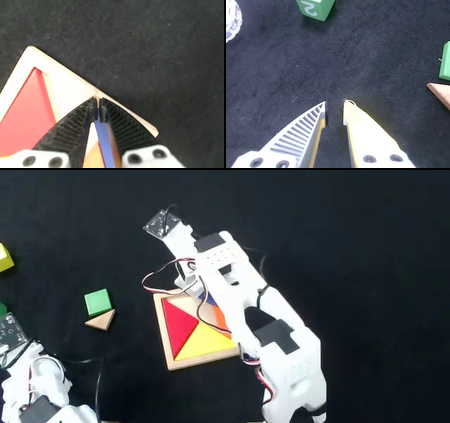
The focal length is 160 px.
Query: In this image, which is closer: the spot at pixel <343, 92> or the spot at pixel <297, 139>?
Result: The spot at pixel <297, 139>
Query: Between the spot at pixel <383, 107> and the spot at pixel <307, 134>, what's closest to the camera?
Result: The spot at pixel <307, 134>
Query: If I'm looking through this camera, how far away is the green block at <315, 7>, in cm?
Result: 14.8 centimetres
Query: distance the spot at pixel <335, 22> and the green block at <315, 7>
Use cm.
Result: 2.6 centimetres
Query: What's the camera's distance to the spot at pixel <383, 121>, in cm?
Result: 13.9 centimetres
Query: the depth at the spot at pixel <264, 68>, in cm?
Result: 15.9 centimetres
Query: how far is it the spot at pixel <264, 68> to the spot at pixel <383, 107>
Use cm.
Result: 12.0 centimetres
